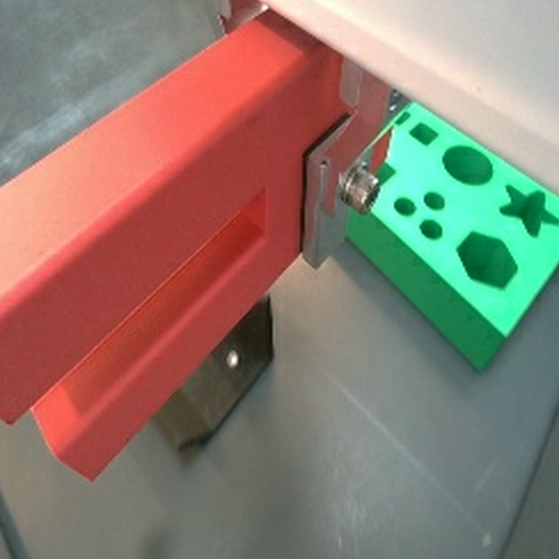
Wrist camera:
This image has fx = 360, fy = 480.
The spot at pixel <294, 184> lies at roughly thirteen centimetres from the camera.
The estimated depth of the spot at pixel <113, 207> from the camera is eight centimetres.
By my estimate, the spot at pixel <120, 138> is nine centimetres from the camera.
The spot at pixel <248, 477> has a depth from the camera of twenty-nine centimetres.
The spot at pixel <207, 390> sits thirty-two centimetres from the camera.
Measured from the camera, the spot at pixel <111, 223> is eight centimetres away.
